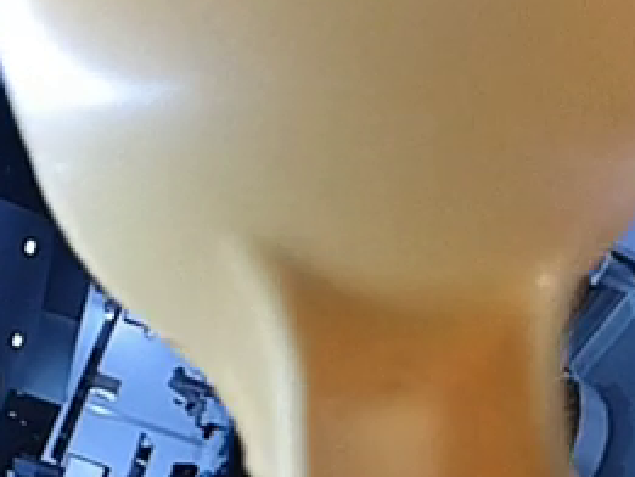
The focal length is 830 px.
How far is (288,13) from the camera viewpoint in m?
0.072

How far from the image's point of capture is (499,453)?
0.230 feet

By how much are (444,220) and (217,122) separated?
22mm

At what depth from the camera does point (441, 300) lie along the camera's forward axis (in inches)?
2.83

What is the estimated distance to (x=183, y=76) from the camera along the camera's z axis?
0.072 meters

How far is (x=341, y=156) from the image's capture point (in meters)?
0.072

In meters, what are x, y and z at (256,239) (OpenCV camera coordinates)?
(-0.005, 0.000, 0.072)

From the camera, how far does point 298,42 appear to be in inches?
2.83

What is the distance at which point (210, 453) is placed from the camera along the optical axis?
358.1 centimetres

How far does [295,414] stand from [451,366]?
1.4 cm

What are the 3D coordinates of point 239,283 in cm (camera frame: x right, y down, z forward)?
(-0.7, 0.4, 7.2)

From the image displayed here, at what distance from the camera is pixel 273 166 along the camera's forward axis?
72 mm

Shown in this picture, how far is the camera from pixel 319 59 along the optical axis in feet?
0.236

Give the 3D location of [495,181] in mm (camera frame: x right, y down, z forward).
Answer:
(16, -5, 72)
